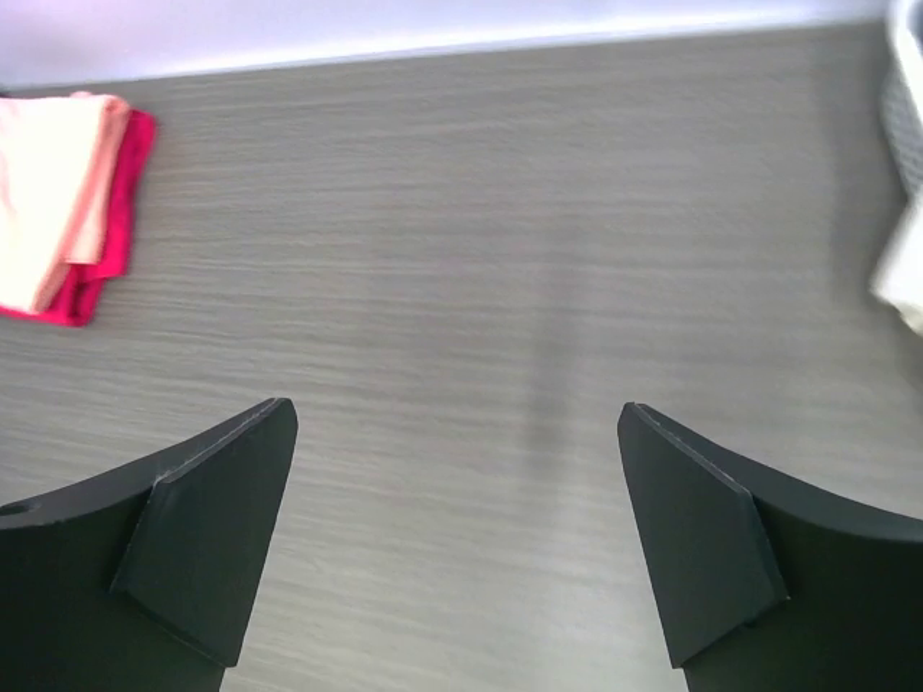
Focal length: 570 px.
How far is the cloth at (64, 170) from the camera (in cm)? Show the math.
Real span ≈ 18.3 cm
Edges: (64, 98), (64, 281)
Span in pixels = 281 - 98 = 183 px
Depth = focal length × real span / span in pixels = 570 × 18.3 / 183 = 57.0 cm
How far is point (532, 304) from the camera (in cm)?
42.5
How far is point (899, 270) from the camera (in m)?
0.305
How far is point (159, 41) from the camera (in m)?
0.565
